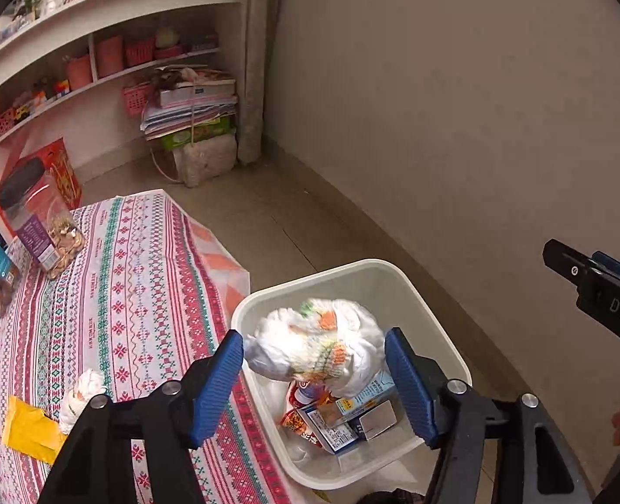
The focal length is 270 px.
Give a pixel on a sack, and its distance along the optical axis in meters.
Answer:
(209, 159), 0.821 meters

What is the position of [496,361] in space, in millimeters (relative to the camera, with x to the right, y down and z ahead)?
(420, 239, 458)

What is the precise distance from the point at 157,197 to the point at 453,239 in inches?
22.80

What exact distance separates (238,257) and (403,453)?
58.2 cm

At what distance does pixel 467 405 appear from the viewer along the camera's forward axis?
6.1cm

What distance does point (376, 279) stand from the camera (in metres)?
0.354

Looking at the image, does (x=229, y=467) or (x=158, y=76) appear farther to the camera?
(x=158, y=76)

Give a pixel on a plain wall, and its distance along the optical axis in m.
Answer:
[450,131], 0.418 m

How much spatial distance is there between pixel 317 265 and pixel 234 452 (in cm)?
52.3

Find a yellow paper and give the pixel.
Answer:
(29,428)

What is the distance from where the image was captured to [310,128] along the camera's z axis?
0.753 metres

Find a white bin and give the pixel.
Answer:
(424, 301)

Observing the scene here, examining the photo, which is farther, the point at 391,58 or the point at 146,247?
the point at 391,58

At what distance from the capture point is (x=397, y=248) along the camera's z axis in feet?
2.085

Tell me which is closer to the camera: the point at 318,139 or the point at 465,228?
the point at 465,228

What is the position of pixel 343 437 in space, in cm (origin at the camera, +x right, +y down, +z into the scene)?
(5.1, 28.5, 34.0)

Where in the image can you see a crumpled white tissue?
(85, 391)

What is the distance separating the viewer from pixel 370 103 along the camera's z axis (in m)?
0.544

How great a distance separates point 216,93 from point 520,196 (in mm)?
862

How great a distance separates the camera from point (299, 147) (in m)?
0.836

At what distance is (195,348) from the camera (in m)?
0.245

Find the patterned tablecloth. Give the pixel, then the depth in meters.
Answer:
(145, 284), 0.286 meters

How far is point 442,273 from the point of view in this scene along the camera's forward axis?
54.4 centimetres
